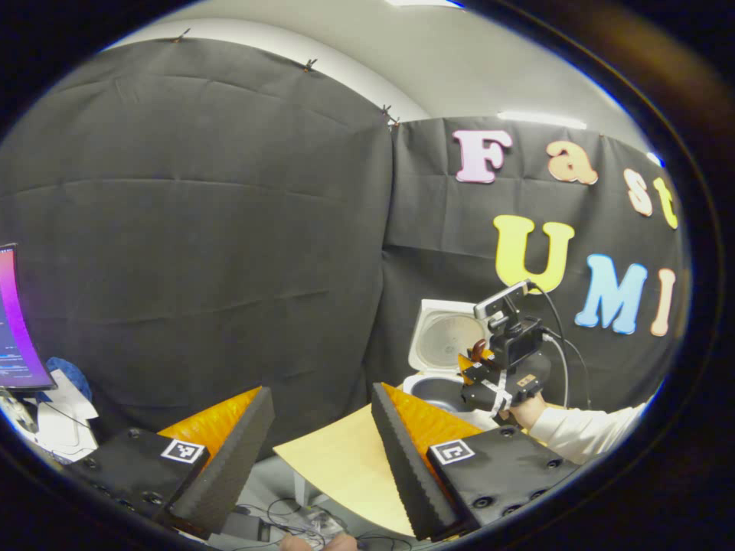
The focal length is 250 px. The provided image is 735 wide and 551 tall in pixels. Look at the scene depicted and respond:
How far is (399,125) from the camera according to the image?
121.8cm

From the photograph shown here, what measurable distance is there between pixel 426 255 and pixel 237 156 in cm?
92.2

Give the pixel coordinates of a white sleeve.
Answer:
(588, 428)

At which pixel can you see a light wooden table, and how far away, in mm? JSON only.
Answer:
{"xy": [343, 459], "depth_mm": 471}

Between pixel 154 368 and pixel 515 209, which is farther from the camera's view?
pixel 515 209

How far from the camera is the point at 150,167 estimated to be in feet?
1.28

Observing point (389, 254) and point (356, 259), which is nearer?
point (356, 259)

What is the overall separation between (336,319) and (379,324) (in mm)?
319

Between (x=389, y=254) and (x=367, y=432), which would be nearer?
(x=367, y=432)

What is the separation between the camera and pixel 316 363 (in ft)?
3.23

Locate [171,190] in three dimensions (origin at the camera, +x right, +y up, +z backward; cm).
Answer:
(-51.1, 26.9, -46.2)

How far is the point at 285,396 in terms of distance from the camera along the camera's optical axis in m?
0.87

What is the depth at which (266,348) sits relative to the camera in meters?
0.78

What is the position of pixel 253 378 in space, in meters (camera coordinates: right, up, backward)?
(-0.400, -0.430, -0.744)

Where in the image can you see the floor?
(292, 520)

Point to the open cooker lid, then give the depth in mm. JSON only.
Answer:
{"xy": [442, 337], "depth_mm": 708}

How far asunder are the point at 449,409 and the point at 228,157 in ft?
3.74

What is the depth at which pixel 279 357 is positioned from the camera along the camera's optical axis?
832 mm

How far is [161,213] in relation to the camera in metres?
0.45

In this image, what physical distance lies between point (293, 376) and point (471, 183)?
1262mm

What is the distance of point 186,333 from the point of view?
0.55 meters
